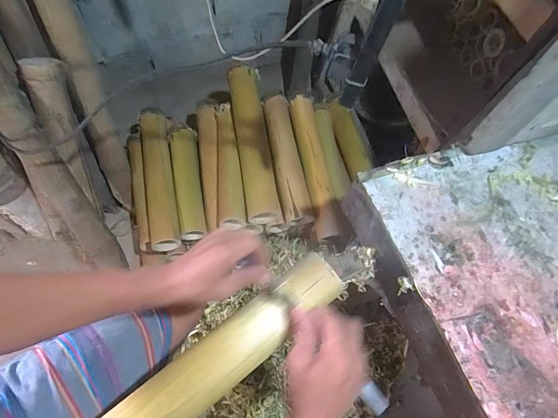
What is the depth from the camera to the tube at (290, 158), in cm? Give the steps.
Edges: (271, 96), (299, 218)
Real size parallel to the image plane ≈ 33.0 cm
Apparent size = √((299 − 271)² + (218 − 96)²) = 125 px
Focal length ≈ 340 px
Distance from the camera = focal length × real size / apparent size = 340 × 33.0 / 125 = 89.8 cm
